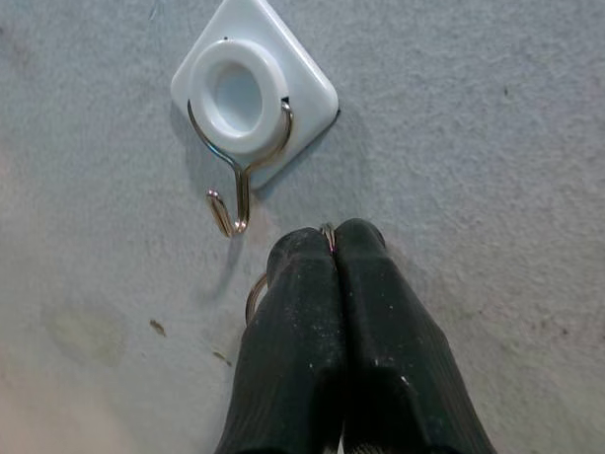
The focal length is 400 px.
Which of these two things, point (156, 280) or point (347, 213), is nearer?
point (347, 213)

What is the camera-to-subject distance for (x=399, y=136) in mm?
97

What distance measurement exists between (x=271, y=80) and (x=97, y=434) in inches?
10.21

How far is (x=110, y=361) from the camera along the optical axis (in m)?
0.210

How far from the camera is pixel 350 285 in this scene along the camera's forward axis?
79 millimetres

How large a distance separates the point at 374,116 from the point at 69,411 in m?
0.277

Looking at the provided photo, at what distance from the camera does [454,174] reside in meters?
0.094

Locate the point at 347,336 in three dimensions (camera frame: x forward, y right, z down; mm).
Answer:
(65, 7, 18)

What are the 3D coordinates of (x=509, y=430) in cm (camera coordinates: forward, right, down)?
(11.5, 5.8, 5.7)

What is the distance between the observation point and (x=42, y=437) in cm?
30.6

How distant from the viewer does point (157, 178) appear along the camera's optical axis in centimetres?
14.2

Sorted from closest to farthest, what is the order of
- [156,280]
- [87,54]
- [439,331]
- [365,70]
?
[439,331] < [365,70] < [87,54] < [156,280]

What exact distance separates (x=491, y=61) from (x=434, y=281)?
55 mm

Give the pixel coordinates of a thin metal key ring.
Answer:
(254, 293)

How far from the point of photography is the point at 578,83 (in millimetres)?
77

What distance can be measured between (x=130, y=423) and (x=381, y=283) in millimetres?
210

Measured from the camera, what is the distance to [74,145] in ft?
0.514

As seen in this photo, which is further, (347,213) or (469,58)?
(347,213)
